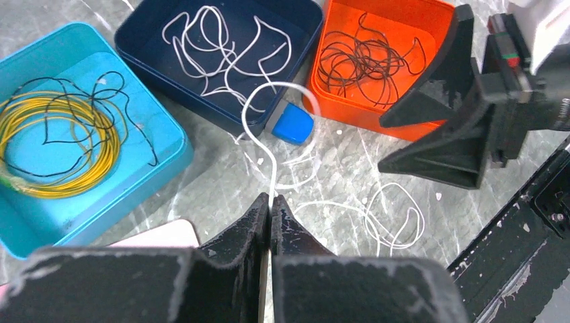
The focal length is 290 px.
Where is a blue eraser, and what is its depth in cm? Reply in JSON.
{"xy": [292, 130], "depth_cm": 35.3}
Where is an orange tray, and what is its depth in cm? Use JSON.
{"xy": [418, 18], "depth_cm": 42.1}
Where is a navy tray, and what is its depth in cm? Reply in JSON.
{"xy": [294, 16], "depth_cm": 39.3}
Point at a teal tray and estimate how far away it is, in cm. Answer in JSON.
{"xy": [72, 55], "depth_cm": 33.2}
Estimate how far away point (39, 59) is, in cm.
30.8
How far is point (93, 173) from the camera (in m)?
0.314
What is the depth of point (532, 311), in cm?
37.0
